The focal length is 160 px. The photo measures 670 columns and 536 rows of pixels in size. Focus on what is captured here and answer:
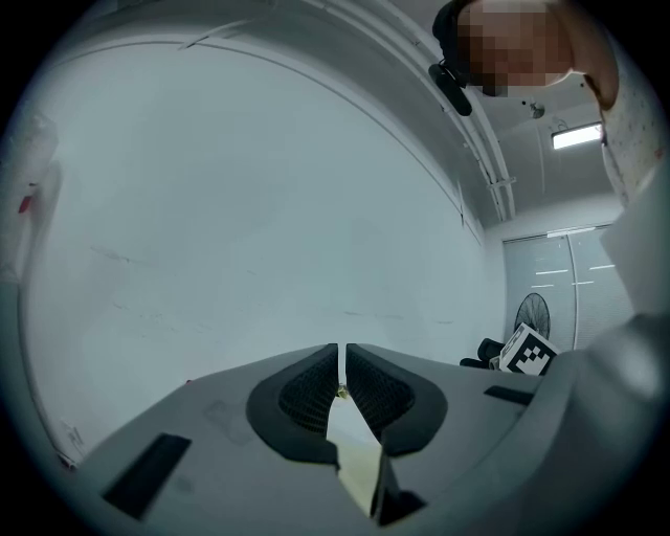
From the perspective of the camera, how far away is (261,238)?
396 millimetres

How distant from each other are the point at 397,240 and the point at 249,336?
679 millimetres

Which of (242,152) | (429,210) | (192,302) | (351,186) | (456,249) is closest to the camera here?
(192,302)

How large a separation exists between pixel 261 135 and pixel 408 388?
661mm

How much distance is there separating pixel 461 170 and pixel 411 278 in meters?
2.34

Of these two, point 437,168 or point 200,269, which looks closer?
point 200,269

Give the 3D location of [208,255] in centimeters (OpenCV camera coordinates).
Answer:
(-31.1, -2.7, 32.3)

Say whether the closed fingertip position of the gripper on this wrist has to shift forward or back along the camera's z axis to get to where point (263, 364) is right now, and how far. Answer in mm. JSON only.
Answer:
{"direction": "back", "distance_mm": 36}

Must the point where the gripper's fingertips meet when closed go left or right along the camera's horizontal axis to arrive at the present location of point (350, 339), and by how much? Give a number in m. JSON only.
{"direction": "right", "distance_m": 0.038}

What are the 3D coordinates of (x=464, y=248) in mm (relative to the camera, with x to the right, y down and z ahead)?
(1251, -181, 1302)

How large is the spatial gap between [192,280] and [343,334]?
1.517ft

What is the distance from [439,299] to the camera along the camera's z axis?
2.916 feet

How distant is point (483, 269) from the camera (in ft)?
6.07

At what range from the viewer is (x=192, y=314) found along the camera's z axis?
0.944 feet

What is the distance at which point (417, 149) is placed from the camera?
1.01 meters

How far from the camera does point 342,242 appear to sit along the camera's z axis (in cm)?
53.6

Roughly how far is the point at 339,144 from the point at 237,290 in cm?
67.1

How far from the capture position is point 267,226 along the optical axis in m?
0.41

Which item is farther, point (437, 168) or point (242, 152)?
point (437, 168)

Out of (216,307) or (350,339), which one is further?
(350,339)

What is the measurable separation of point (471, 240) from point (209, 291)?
7.545ft

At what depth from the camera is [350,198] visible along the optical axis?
0.57m

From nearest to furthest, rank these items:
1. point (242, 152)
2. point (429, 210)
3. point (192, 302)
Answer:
point (192, 302), point (242, 152), point (429, 210)

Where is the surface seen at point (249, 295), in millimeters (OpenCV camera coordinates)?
(-221, 73, 368)

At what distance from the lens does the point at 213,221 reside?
0.33m

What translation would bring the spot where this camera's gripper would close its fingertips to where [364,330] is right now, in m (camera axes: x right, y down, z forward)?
(0.094, 0.178, 0.439)

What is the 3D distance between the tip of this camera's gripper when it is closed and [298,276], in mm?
354
